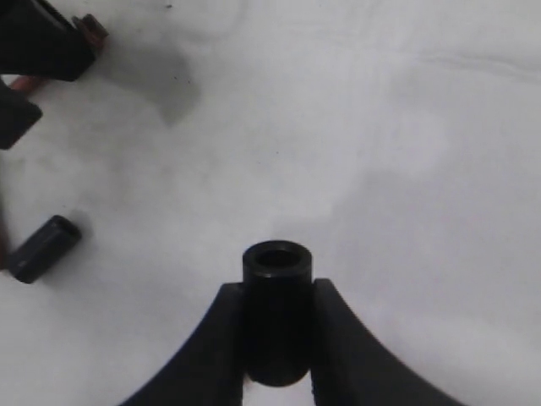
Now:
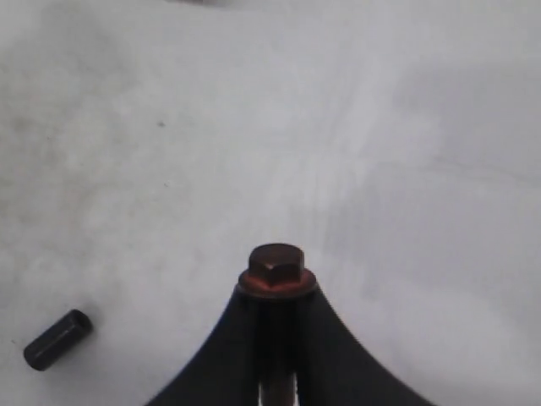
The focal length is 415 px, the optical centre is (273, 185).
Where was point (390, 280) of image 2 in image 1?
[409, 157]
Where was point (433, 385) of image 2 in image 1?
[456, 271]
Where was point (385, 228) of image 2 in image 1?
[405, 99]
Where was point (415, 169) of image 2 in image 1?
[442, 32]
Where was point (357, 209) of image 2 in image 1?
[373, 78]
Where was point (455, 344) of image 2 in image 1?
[482, 227]
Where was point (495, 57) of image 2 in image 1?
out of view
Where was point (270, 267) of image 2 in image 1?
moved
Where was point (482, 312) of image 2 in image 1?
[514, 192]
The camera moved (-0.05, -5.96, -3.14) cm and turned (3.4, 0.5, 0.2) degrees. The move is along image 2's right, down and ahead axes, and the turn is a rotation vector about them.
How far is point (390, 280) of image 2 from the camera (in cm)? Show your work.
In image 1: (409, 157)
Lens distortion: small
With the camera's turn undone = (409, 157) rotated by (-3.4, -0.5, -0.2) degrees = (405, 181)
Shift in y = 181 - 280 = -99 px
Pixels from centre = 181 - 185 = -4 px
Depth = (focal length * move down - pixels from centre * move ahead) / shift = (415 * (-5.96) - (-4) * (-3.14)) / (-99) = (-2473.4 - 12.56) / (-99) = -2485.96 / (-99) = 25.1 cm
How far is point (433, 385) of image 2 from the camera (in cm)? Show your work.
In image 1: (456, 271)
Lens distortion: small
With the camera's turn undone = (456, 271) rotated by (-3.4, -0.5, -0.2) degrees = (455, 296)
Shift in y = 296 - 385 = -89 px
Pixels from centre = 296 - 185 = 111 px
Depth = (focal length * move down - pixels from centre * move ahead) / shift = (415 * (-5.96) - 111 * (-3.14)) / (-89) = (-2473.4 - (-348.54)) / (-89) = -2124.86 / (-89) = 23.9 cm
